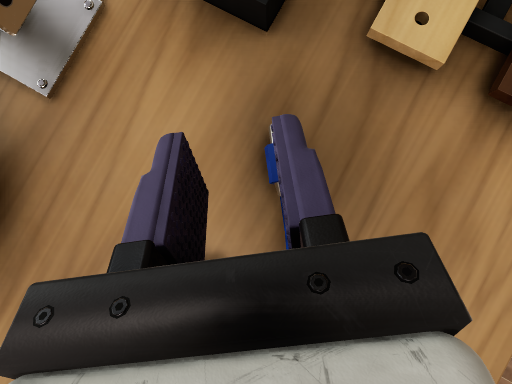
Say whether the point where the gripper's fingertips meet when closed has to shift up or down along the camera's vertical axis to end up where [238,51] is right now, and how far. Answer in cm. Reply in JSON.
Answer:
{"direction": "up", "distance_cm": 9.7}

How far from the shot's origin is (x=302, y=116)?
230 mm

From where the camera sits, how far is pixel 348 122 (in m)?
0.228

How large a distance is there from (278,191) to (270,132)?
44mm

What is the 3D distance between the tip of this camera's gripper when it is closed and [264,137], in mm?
106

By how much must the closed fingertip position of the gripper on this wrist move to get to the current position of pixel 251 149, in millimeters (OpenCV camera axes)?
(5, -18, 101)

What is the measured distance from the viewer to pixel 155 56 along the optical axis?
0.241 metres

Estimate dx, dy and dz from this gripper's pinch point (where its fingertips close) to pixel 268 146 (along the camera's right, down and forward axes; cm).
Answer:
(1.8, -1.8, 8.4)

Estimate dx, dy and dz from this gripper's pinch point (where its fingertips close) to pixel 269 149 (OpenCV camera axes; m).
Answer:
(0.018, -0.016, 0.084)

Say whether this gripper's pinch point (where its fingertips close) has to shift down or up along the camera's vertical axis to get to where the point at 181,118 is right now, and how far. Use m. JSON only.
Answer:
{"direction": "up", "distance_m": 0.044}

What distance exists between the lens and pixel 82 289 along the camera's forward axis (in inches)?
2.73

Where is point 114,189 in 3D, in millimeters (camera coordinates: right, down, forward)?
(-112, -2, 235)

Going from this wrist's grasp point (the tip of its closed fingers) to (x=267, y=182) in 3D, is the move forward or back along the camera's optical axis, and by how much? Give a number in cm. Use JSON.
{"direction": "forward", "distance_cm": 9.8}

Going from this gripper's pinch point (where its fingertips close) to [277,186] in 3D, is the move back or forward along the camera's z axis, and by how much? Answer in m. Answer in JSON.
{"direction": "forward", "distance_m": 0.084}

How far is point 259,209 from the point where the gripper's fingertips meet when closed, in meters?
0.102

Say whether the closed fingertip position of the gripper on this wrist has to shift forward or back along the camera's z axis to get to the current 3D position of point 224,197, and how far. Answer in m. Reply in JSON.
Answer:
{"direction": "forward", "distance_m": 0.099}

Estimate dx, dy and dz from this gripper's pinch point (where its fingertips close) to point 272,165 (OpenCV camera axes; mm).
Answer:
(20, -4, 82)

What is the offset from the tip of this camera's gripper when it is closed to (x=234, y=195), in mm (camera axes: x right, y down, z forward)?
(-8, 17, 99)
